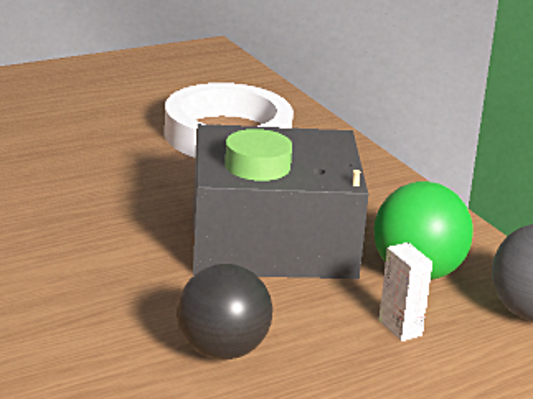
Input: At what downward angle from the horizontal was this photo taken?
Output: 28°
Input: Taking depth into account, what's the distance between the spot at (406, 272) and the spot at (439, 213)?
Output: 3 in
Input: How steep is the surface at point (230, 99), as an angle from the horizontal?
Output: 90°
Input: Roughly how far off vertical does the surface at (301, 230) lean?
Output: 0°
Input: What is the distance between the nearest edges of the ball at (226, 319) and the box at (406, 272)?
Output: 3 in
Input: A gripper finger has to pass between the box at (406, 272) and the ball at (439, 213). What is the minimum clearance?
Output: 1 in
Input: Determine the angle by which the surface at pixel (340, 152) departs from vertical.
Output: 90°
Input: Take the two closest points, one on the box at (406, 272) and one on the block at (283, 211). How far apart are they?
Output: 2 in
